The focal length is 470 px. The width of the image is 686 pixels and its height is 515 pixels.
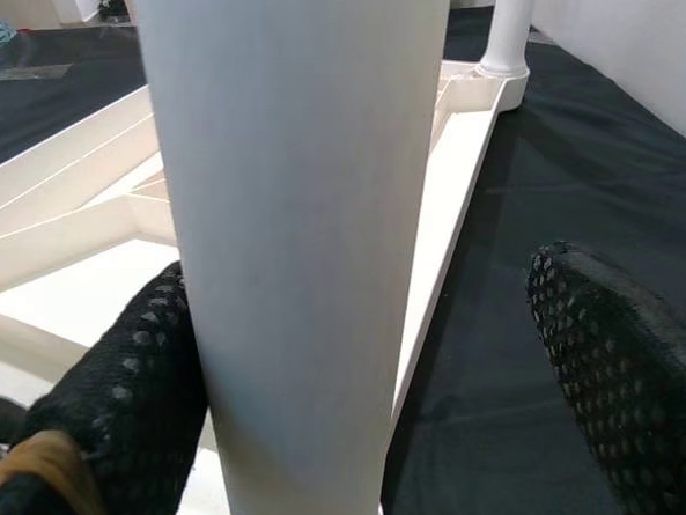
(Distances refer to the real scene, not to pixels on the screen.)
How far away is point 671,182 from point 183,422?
0.440 m

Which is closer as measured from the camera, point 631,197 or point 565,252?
point 565,252

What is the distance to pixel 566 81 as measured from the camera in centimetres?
55.9

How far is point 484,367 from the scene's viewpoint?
0.781ft

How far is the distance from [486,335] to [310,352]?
20.8 cm

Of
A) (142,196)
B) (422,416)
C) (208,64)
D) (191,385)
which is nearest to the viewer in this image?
(208,64)

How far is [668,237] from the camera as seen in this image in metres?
0.326

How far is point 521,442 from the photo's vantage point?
8.20 inches

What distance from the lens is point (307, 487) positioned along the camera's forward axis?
0.081 meters

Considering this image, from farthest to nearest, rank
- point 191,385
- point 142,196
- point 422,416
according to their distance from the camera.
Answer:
point 142,196, point 422,416, point 191,385

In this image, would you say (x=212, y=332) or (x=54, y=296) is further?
(x=54, y=296)

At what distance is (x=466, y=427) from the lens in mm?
213

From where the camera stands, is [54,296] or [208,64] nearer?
[208,64]

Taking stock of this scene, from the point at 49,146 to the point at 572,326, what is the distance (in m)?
0.394

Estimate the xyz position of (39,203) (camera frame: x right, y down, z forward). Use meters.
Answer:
(-0.210, -0.038, 0.322)

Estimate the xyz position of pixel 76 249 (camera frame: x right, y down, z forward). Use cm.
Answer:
(-16.3, -0.5, 28.6)

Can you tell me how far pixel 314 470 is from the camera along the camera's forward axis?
0.079 metres

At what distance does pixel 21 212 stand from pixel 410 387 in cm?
27.4

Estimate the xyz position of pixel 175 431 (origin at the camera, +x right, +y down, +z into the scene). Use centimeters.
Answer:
(-2.4, 2.5, 6.7)

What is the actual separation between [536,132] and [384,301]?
0.448 metres

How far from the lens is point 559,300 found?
0.084m

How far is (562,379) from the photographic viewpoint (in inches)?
3.29
